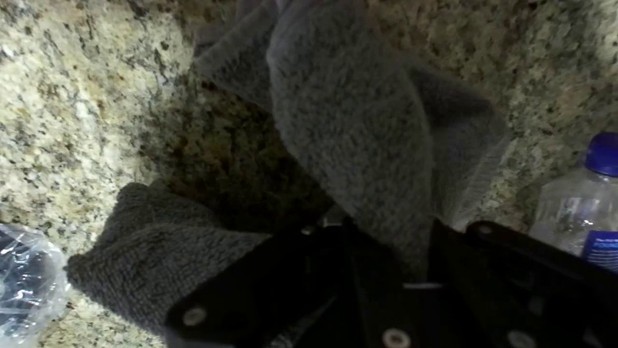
As the crow flies, the towel at (352, 115) to the bottle at (582, 208) is 26.9 cm.
The real-world distance between pixel (240, 299) and pixel (384, 231) is approximately 4.7 cm.
From the viewpoint of this photo, the towel at (352, 115) is 10.8 cm away.
From the lens, the bottle at (582, 208) is about 28.0 cm away.
